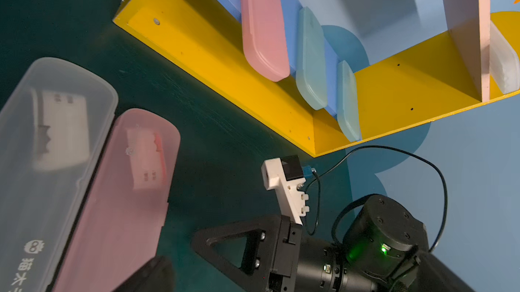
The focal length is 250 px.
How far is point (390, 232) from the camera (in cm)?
22.1
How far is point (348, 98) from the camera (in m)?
0.546
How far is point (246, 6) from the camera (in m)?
0.302
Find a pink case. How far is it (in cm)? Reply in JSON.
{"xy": [113, 245], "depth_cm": 23.9}
